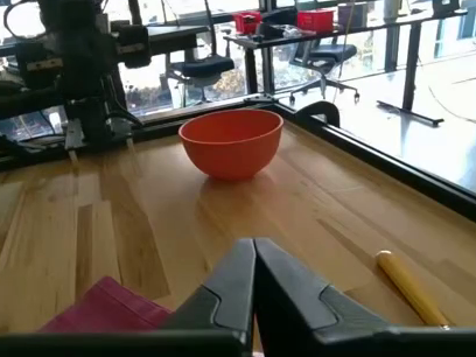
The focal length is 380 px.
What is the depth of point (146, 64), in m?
0.596
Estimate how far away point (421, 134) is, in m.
2.924
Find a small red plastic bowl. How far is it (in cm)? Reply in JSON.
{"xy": [222, 152], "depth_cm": 49.2}
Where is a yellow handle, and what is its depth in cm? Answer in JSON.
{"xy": [393, 267], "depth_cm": 34.2}
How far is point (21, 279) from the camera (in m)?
0.400
